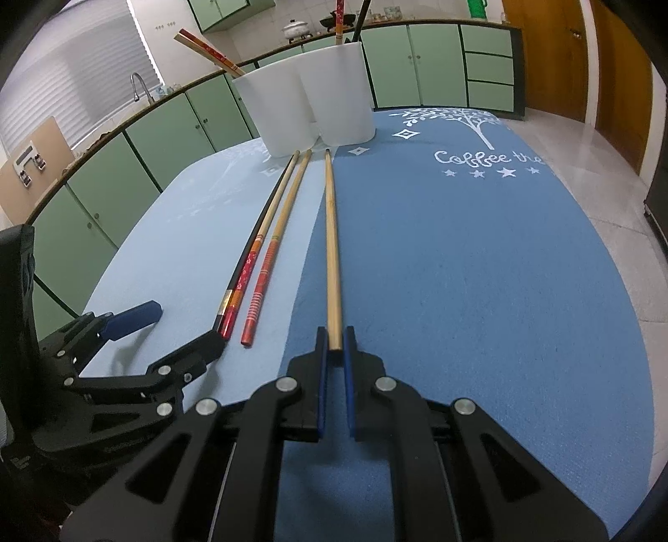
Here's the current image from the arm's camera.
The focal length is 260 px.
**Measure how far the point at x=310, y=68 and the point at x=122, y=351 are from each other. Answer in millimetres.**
I get 331mm.

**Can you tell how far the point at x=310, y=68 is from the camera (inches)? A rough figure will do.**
That's 8in.

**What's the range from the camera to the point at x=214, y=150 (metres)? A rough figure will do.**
Roughly 1.48m from the viewpoint.

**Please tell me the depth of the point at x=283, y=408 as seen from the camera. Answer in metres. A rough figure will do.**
I'd say 0.07m.

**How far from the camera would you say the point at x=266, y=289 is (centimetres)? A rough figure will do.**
Roughly 16cm from the viewpoint.

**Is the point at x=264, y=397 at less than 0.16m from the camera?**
yes

